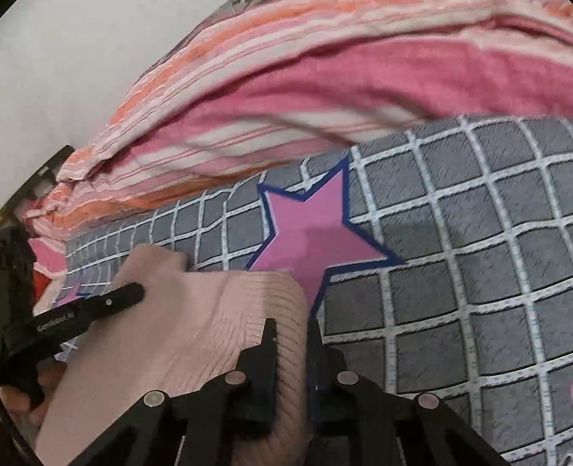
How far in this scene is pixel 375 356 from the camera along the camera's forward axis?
4.72 inches

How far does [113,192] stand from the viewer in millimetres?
353

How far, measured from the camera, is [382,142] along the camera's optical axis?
0.175m

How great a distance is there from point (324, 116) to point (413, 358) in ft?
0.593

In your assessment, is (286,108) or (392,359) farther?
(286,108)

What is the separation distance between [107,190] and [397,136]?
419 millimetres

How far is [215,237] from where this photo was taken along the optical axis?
23.7 centimetres

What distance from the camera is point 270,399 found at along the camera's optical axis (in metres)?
0.069

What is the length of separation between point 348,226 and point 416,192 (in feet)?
0.169

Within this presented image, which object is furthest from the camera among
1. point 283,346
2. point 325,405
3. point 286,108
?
point 286,108

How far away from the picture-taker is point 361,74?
16.4 cm

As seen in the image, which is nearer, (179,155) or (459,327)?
(459,327)

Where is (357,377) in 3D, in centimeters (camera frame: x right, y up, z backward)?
(2.3, -4.6, -7.4)

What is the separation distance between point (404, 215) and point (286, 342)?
10.9cm

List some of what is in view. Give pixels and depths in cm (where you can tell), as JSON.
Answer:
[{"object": "pink star", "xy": [316, 237], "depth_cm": 18.5}, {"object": "garment", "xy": [201, 328]}]

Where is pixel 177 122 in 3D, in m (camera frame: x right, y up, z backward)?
(-0.118, 0.123, -0.254)

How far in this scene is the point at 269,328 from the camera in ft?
0.344

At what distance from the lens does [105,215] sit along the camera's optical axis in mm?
398
